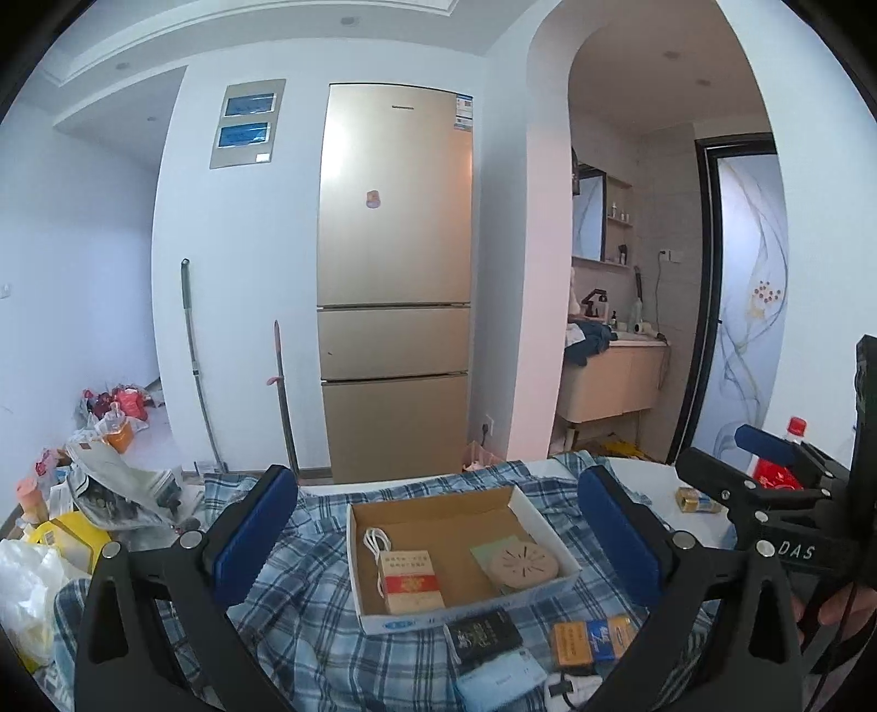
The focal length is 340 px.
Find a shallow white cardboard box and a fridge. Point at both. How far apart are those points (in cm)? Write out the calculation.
Shallow white cardboard box: pixel (522, 507), depth ≈ 44.1 cm
Fridge: pixel (394, 243), depth ≈ 104.2 cm
Offset across the image ≈ 66.3 cm
Depth offset = 104.2 - 44.1 = 60.1 cm
Total distance = √(offset across the image² + depth offset²) = √(66.3² + 60.1²) = 89.5 cm
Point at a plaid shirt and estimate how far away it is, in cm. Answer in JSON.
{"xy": [296, 621], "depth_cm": 23.9}
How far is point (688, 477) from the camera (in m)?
0.137
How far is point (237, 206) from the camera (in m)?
1.244
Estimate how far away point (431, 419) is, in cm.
124.3
